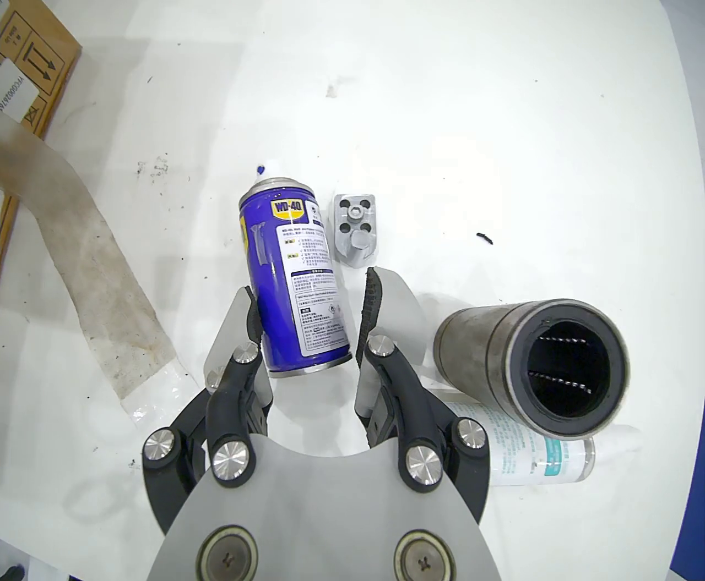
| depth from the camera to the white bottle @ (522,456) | 5 inches |
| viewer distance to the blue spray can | 4 inches |
